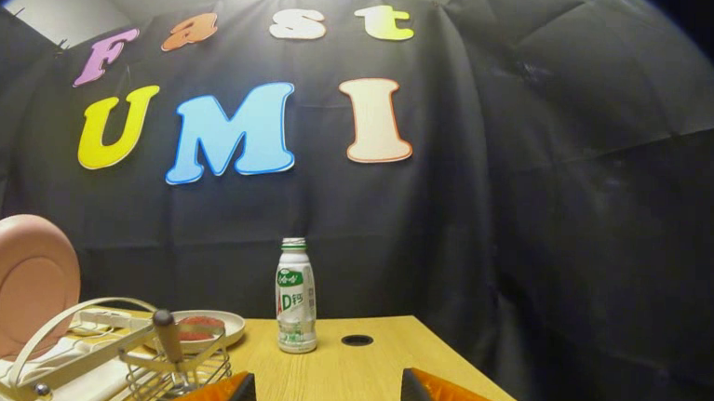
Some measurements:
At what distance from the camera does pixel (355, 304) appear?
The camera is 26.5 inches from pixel (355, 304).

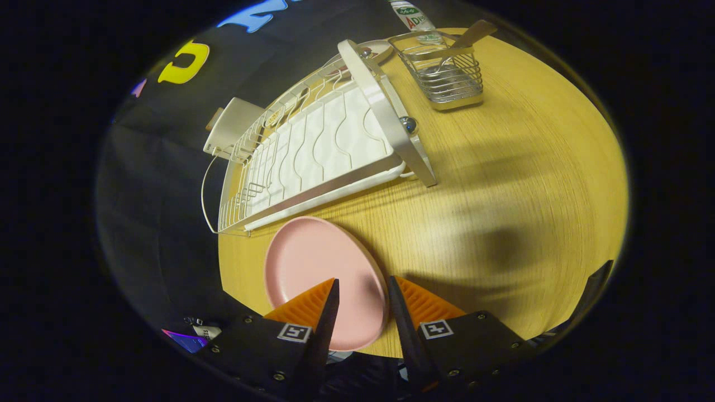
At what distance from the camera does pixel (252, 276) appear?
The camera is 13.2 inches from pixel (252, 276).

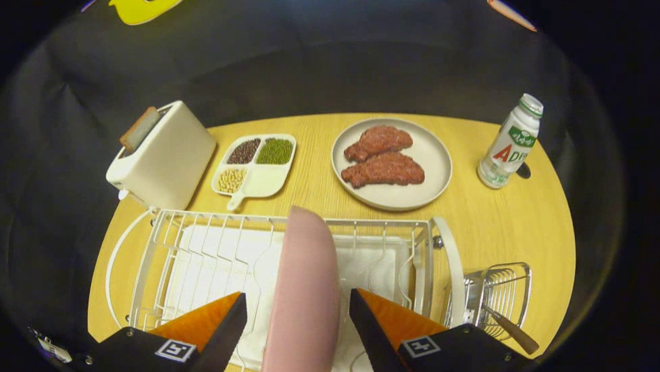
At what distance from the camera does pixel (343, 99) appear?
The camera is 19.5 inches from pixel (343, 99).

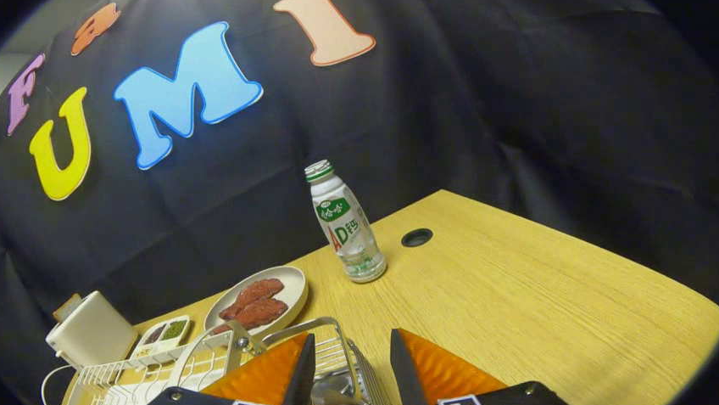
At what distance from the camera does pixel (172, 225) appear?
The camera is 21.7 inches from pixel (172, 225).

